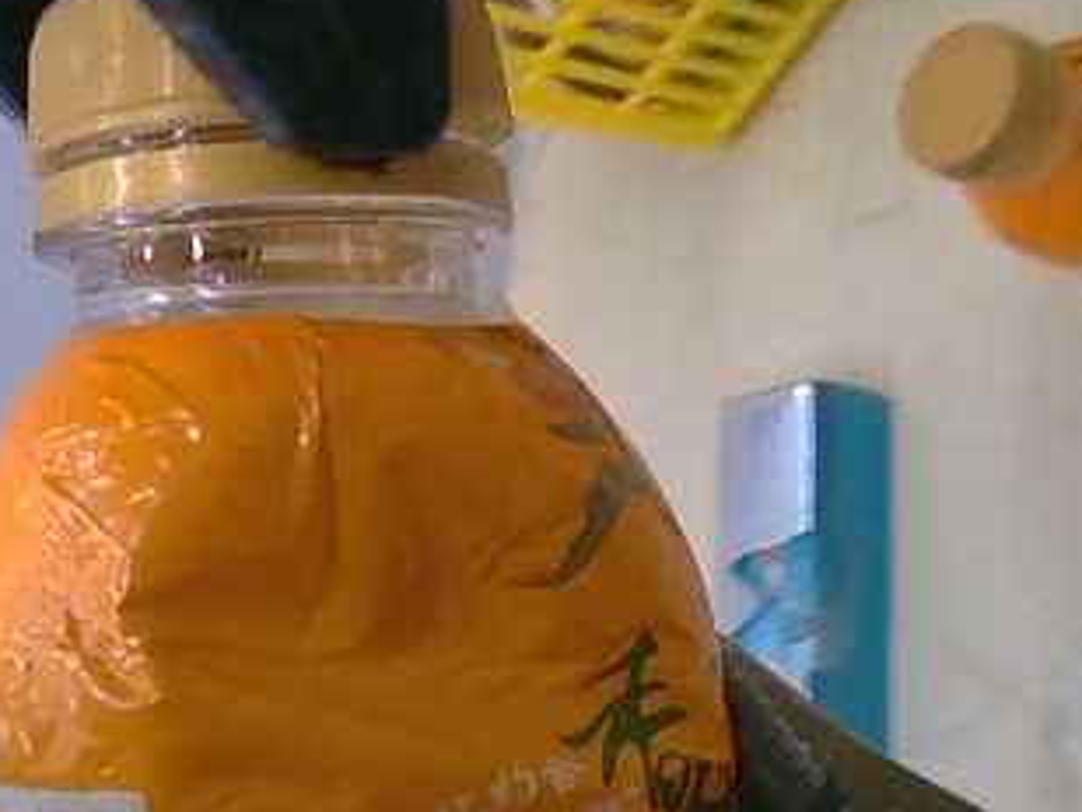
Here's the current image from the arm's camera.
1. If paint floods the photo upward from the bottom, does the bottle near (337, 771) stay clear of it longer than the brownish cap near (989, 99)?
No
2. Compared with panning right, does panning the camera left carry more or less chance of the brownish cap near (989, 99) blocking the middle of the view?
Less
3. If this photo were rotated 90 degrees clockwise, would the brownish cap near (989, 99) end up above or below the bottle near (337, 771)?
Below
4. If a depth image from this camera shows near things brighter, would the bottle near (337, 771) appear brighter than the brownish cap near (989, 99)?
Yes
